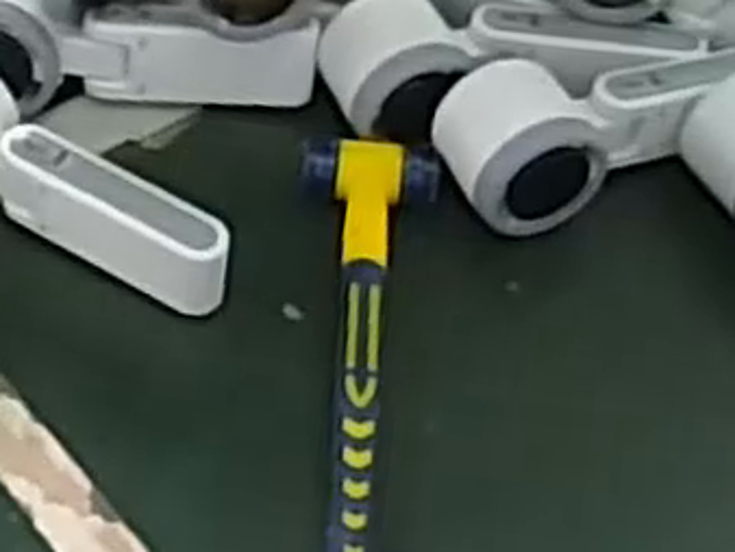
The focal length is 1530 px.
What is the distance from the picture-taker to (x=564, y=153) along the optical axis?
623 mm

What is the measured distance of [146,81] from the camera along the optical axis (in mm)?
672

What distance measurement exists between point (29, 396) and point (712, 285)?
284mm

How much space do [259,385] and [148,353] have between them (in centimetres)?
4.7

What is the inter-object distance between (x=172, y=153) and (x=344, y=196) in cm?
8.1

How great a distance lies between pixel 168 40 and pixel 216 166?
0.197 ft

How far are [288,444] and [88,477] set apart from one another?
0.077 metres

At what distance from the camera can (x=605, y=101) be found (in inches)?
25.85

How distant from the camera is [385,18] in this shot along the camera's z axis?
672 mm

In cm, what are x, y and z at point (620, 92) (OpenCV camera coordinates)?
(10.6, -7.8, 65.7)

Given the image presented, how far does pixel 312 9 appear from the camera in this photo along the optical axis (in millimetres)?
658

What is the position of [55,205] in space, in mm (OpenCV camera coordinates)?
(-125, -28, 607)

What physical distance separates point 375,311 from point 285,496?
8.1cm

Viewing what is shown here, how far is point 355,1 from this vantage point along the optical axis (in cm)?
67.0

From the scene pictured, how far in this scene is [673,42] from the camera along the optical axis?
2.245ft

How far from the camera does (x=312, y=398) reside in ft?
1.961

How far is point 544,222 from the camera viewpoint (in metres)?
0.652

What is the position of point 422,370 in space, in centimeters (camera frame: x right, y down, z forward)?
(2.1, 3.6, 60.3)
